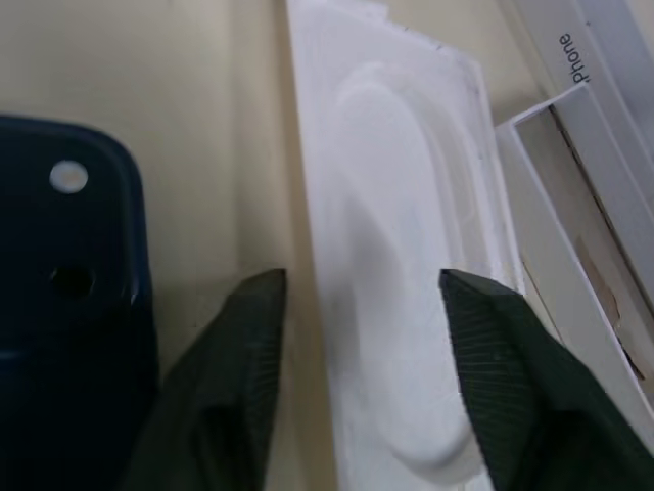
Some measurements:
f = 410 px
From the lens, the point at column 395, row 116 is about 150 millimetres away.
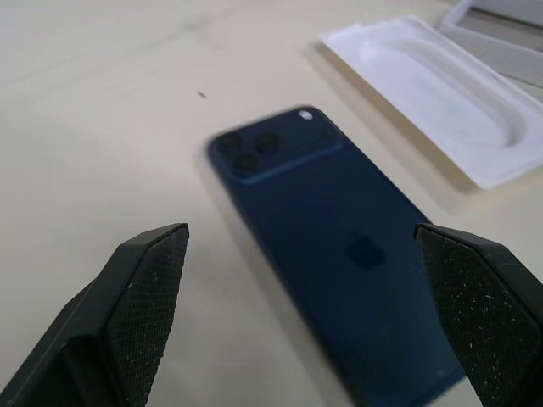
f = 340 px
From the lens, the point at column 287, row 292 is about 136 millimetres away.
